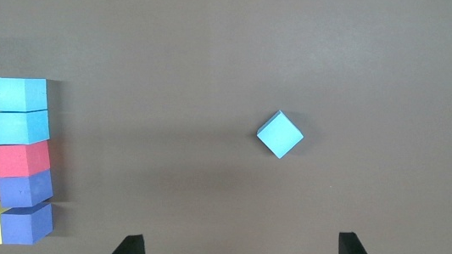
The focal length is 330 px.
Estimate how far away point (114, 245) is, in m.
0.689
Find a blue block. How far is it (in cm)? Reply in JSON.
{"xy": [27, 190], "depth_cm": 61.7}
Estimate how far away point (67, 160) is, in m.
0.669
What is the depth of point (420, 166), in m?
0.648
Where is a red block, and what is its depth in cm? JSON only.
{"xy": [16, 160], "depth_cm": 60.7}
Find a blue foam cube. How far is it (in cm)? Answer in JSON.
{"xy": [25, 224], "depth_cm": 61.7}
